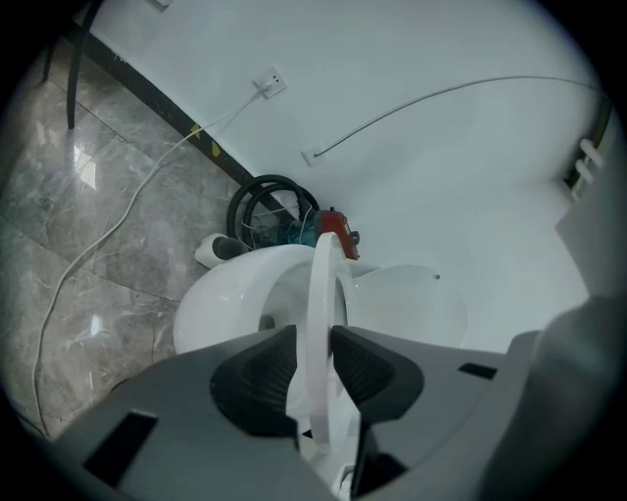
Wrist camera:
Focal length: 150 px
### how far past the surface at (369, 322) is the surface at (284, 230), depth-wise
In centimetres, please. Just the number.
29.8

### How far off is the surface at (268, 138) from whoever took this picture? In centimetres, please. Just the number.
50.1

### Give me the direct distance from the surface at (297, 138) to the surface at (369, 322). In centimetres, please. Just the number.
74.8

### Compute the depth of the surface at (362, 253) in camera coordinates. In centimetres, please. Just the number.
94.2

